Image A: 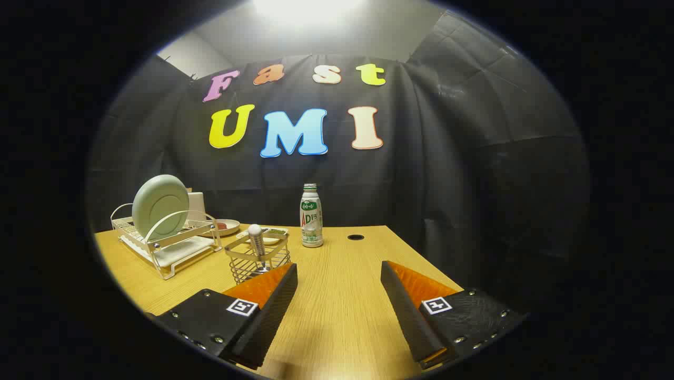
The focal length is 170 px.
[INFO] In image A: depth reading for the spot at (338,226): 835 millimeters.
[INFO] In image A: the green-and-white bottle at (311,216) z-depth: 445 millimeters.
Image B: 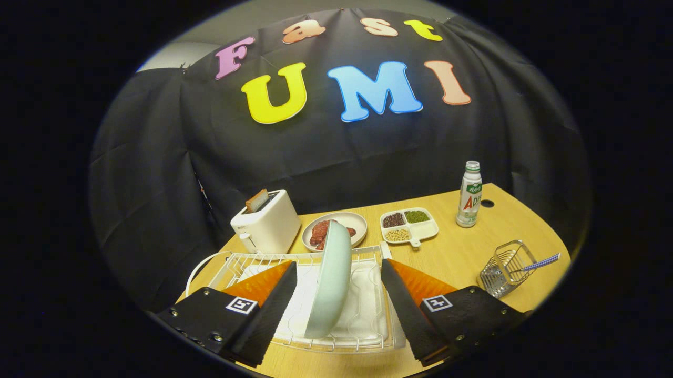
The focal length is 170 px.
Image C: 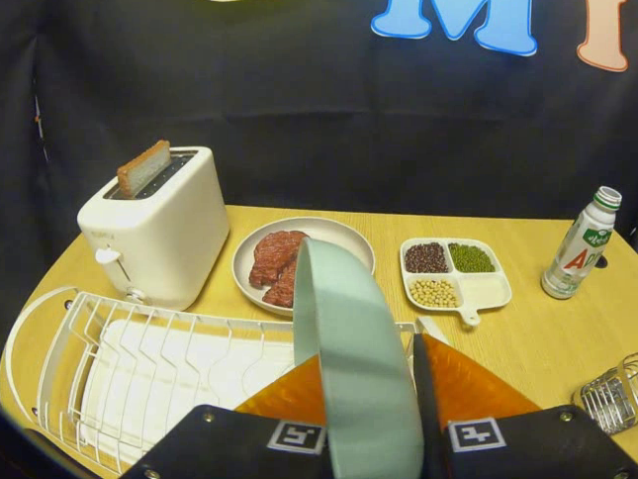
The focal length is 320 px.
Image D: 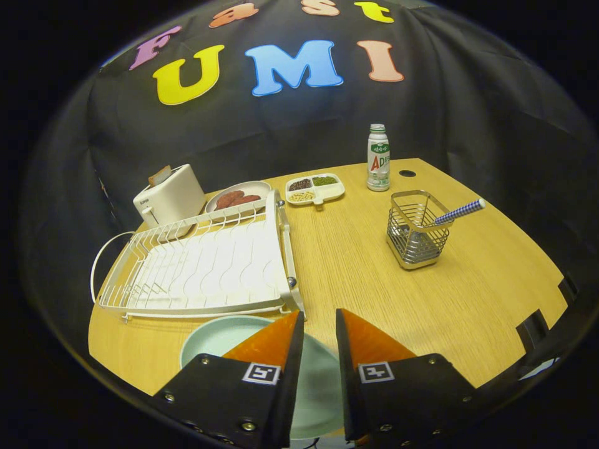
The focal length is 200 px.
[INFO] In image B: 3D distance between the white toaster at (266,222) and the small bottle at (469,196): 515 millimeters.
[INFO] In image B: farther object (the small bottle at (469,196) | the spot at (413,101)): The spot at (413,101).
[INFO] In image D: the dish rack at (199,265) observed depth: 388 millimeters.
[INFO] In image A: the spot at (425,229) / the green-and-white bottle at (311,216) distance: 585 millimeters.
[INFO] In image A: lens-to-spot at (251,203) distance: 798 millimeters.
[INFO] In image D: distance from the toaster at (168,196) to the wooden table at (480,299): 660 millimeters.
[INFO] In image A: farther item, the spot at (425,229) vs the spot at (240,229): The spot at (425,229).
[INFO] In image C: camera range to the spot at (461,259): 460 millimeters.
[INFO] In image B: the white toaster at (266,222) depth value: 395 millimeters.
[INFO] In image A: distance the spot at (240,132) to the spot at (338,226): 809 millimeters.
